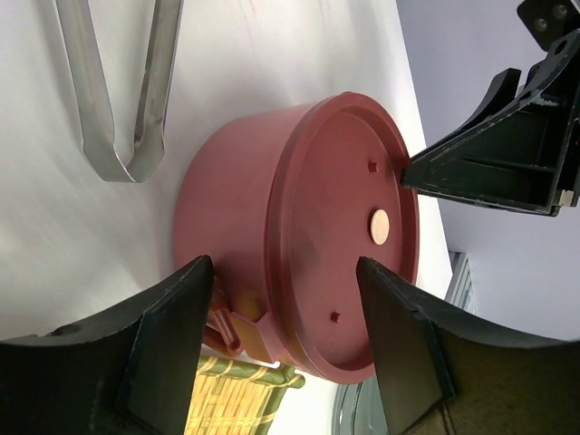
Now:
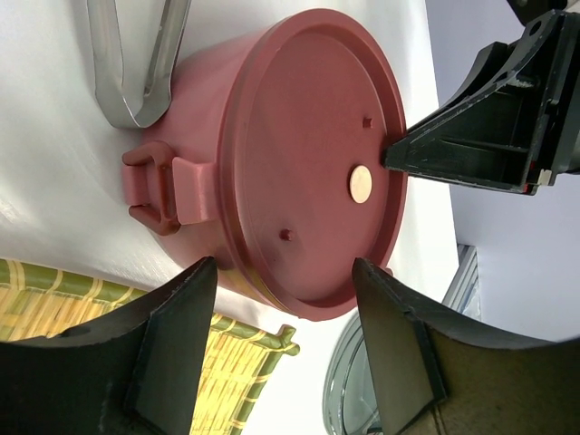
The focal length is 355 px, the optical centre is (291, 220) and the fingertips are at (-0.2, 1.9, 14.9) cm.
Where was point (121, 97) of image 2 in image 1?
[114, 153]
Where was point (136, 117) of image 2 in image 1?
[129, 170]
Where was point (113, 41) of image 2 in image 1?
[101, 97]
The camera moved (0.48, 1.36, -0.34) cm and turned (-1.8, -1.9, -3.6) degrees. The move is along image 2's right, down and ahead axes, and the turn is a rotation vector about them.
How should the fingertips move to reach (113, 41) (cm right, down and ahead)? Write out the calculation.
Same point in image 1: (101, 97)
Lens distortion: small
Corrected for the turn = (101, 97) rotated by (1.8, 1.9, 3.6) degrees = (122, 75)
Parallax in y = 75 − 41 = 34 px
Pixels from centre = 75 − 220 = -145 px
Depth = (focal length × move down − pixels from centre × move ahead) / parallax = (355 × 1.36 − (-145) × (-0.34)) / 34 = (482.8 − 49.3) / 34 = 433.5 / 34 = 12.8 cm
Right of the camera ≈ -6.5 cm
Down from the camera ≈ -6.6 cm
From the fingertips = (right, down, depth) − fingertips = (-6.5, -6.6, 12.8) − (-0.2, 1.9, 14.9) = (-6.3, -8.5, -2.1) cm
Between the fingers? no
